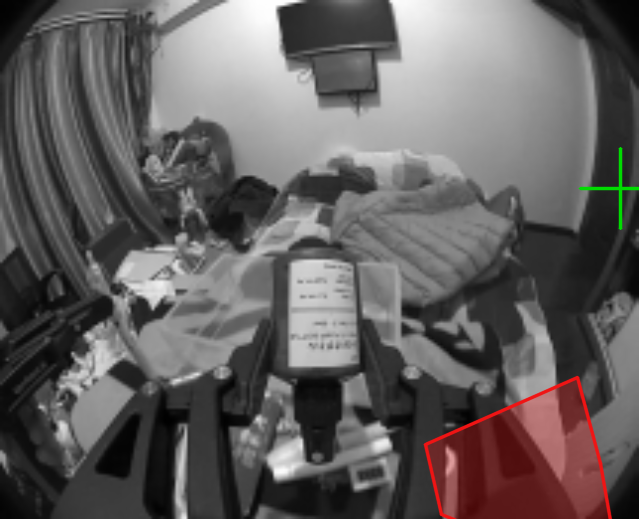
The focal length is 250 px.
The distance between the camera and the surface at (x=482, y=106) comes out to 1.080 metres.
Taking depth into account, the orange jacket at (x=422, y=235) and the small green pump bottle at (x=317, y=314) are 0.476 metres apart.
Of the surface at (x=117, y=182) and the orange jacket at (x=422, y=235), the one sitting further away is the surface at (x=117, y=182).
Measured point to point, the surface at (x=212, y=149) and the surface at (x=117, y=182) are 0.782 metres apart.
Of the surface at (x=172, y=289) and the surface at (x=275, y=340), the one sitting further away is the surface at (x=172, y=289).
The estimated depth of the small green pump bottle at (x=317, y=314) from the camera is 0.090 metres.
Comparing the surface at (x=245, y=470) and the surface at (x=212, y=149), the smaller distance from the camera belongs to the surface at (x=245, y=470).
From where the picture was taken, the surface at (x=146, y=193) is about 1.564 metres away.
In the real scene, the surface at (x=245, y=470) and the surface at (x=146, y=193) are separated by 2.037 metres, point to point.
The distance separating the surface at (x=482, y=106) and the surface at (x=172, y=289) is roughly 1.986 metres.
